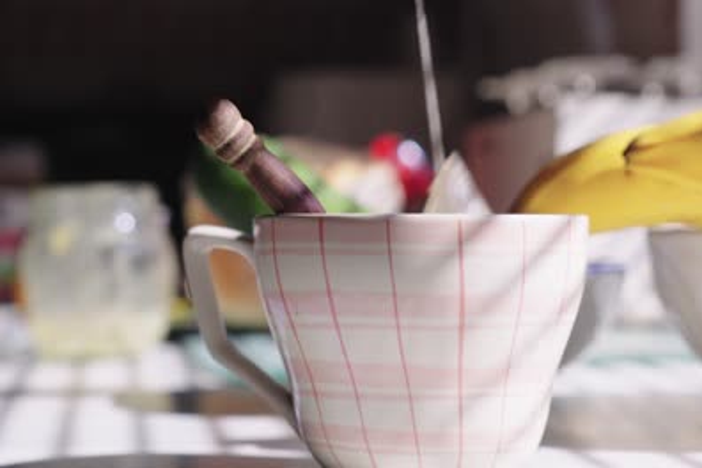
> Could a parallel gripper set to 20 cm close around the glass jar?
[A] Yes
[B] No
A
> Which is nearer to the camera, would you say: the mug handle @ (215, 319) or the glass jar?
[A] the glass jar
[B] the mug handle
B
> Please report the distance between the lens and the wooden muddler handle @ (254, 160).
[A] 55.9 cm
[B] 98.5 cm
A
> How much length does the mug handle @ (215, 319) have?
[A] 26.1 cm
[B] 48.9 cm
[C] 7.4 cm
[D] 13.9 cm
C
